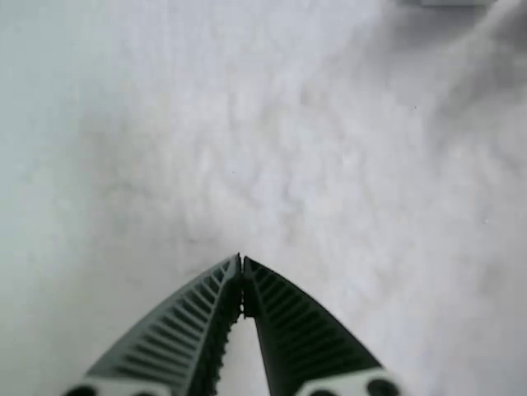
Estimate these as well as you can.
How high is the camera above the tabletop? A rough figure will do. The camera is at 16 cm.
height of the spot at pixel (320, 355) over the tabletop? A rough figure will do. It's 7 cm up.
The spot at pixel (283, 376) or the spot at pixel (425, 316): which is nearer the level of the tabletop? It's the spot at pixel (425, 316).
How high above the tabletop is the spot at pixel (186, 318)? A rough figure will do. Its height is 6 cm.
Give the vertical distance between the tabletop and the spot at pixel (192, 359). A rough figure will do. Its height is 8 cm.
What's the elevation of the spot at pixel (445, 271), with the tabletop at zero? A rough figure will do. Its height is 0 cm.
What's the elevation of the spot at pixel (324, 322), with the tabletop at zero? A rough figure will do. It's 6 cm up.
